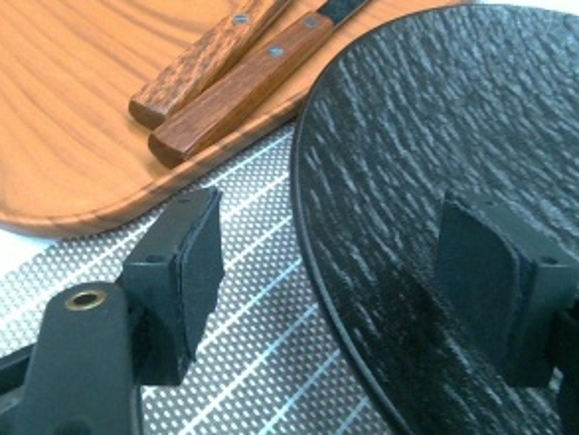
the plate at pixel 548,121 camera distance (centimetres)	16
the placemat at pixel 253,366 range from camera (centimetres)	11
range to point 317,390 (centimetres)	11
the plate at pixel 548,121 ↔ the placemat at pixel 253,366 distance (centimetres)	14
